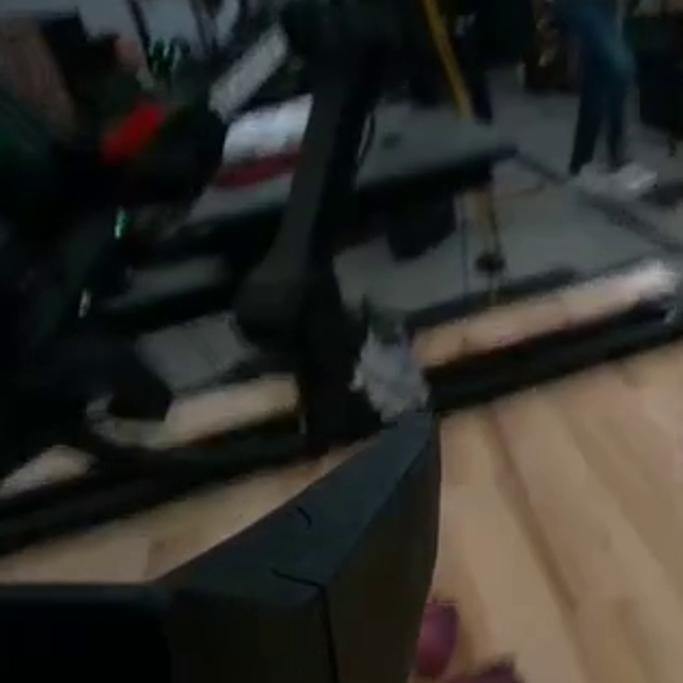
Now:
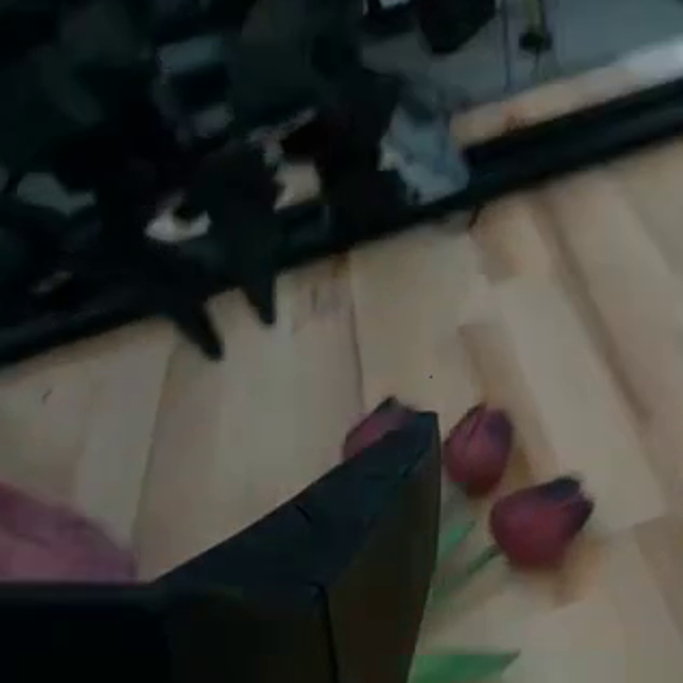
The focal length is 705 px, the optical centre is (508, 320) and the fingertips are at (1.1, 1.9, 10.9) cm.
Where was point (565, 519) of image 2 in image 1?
out of view
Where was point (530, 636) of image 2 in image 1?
out of view
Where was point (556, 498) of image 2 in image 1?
[491, 681]
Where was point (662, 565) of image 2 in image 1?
out of view
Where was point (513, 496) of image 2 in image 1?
[456, 679]
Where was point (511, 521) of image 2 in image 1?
out of view
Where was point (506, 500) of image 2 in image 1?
[451, 682]
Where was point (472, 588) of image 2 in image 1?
out of view
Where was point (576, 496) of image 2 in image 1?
[509, 679]
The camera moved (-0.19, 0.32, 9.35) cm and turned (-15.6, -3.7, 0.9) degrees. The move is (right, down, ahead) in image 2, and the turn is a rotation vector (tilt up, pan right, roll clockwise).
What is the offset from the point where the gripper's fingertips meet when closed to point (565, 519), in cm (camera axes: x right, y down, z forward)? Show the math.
Same point in image 1: out of view, so can't triangulate
Depth by eye ≈ 30.1 cm
Right of the camera = (x - centre x) × depth / focal length = (565 - 508) × 30.1 / 705 = 2.4 cm
Down from the camera = (y - centre y) × depth / focal length = (519 - 320) × 30.1 / 705 = 8.5 cm
From the fingertips = (right, down, depth) - fingertips = (2.4, 8.5, 30.1) - (1.1, 1.9, 10.9) = (1.3, 6.6, 19.2) cm
Is that point where the fingertips would close? no
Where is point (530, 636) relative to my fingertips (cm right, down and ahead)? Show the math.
Same point in image 1: out of view, so can't triangulate
Depth by eye ≈ 28.6 cm
Right of the camera = (x - centre x) × depth / focal length = (530 - 508) × 28.6 / 705 = 0.9 cm
Down from the camera = (y - centre y) × depth / focal length = (636 - 320) × 28.6 / 705 = 12.8 cm
From the fingertips = (right, down, depth) - fingertips = (0.9, 12.8, 28.6) - (1.1, 1.9, 10.9) = (-0.2, 10.9, 17.7) cm
Is that point where the fingertips would close? no
